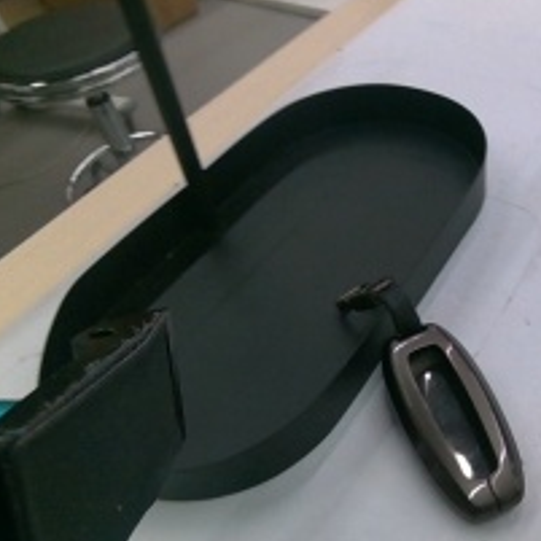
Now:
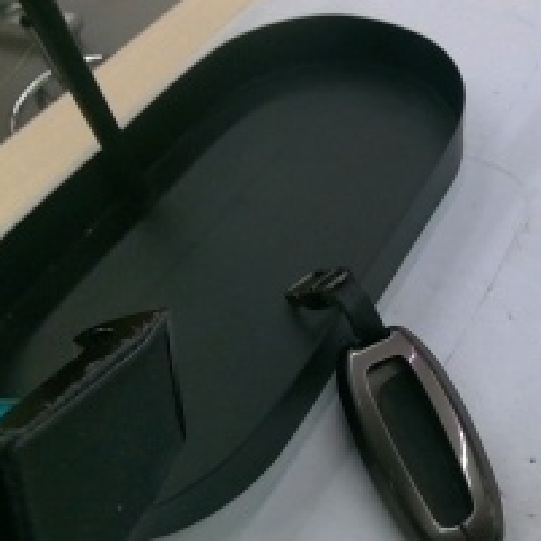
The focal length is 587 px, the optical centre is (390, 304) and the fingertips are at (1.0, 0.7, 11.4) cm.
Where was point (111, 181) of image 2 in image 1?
[191, 213]
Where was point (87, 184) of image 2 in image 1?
[171, 215]
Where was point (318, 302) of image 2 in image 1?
[367, 303]
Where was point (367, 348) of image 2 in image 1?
[408, 340]
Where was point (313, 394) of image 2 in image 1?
[361, 380]
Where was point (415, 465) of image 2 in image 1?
[449, 434]
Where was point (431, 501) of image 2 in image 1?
[464, 463]
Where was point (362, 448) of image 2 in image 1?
[404, 420]
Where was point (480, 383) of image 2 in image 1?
[502, 374]
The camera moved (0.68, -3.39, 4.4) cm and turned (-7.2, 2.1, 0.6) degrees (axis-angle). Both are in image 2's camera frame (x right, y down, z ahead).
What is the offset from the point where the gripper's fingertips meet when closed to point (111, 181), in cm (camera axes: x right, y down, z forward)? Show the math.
Match in image 1: (191, 213)
Lens distortion: small
Without the rotation = (191, 213) rotated by (7.2, -2.1, -0.6) degrees = (159, 136)
Disparity in x = 159 − 111 = 48 px
Pixels from centre = 159 − 390 = -231 px
Depth = (focal length × move right − pixels from centre × move ahead) / disparity = (587 × 0.68 − (-231) × 4.4) / 48 = (399.16 − (-1016.4)) / 48 = 1415.56 / 48 = 29.5 cm
Right of the camera = (x − centre x) × depth / focal length = (111 − 390) × 29.5 / 587 = -14.0 cm
Down from the camera = (y − centre y) × depth / focal length = (181 − 304) × 29.5 / 587 = -6.2 cm
From the fingertips = (right, down, depth) − fingertips = (-14.0, -6.2, 29.5) − (1.0, 0.7, 11.4) = (-15.0, -6.9, 18.1) cm
Between the fingers? no
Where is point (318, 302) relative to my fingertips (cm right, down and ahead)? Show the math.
Match in image 1: (367, 303)
Lens distortion: small
Without the rotation = (367, 303) rotated by (7.2, -2.1, -0.6) degrees = (345, 229)
Disparity in y = 229 − 302 = -73 px
Pixels from centre = 229 − 304 = -75 px
Depth = (focal length × move down − pixels from centre × move ahead) / disparity = (587 × (-3.39) − (-75) × 4.4) / (-73) = (-1989.93 − (-330)) / (-73) = -1659.93 / (-73) = 22.7 cm
Right of the camera = (x − centre x) × depth / focal length = (318 − 390) × 22.7 / 587 = -2.8 cm
Down from the camera = (y − centre y) × depth / focal length = (302 − 304) × 22.7 / 587 = -0.1 cm
From the fingertips = (right, down, depth) − fingertips = (-2.8, -0.1, 22.7) − (1.0, 0.7, 11.4) = (-3.8, -0.8, 11.3) cm
Between the fingers? no
